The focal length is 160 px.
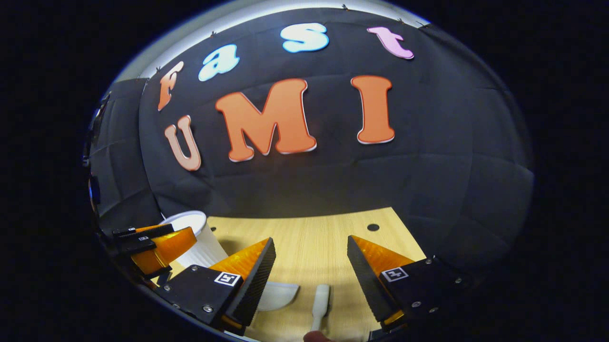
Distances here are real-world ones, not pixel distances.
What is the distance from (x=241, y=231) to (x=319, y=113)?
0.54 m

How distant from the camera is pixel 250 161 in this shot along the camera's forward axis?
1.468 feet

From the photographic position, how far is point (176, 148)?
0.42 m

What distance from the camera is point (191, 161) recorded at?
449 mm

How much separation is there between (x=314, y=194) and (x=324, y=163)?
0.12 meters

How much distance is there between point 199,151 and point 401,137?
26.15 inches

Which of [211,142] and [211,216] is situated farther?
[211,216]

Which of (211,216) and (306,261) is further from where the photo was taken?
(211,216)

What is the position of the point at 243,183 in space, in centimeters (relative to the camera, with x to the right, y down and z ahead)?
(-20.9, 3.2, 48.2)

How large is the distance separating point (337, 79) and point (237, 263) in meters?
0.46

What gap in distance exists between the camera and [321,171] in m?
0.45

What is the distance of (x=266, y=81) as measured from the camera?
1.102ft

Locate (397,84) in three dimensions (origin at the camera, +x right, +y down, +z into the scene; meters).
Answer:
(0.271, -0.299, 0.307)

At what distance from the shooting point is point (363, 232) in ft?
1.40

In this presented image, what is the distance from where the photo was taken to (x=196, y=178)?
481 mm

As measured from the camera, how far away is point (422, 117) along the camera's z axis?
13.35 inches

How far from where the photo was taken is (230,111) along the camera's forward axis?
37.9 cm

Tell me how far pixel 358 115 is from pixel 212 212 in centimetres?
69.0

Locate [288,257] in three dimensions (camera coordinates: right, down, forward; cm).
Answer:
(-4.8, 26.8, 37.2)

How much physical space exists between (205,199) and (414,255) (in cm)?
76.0
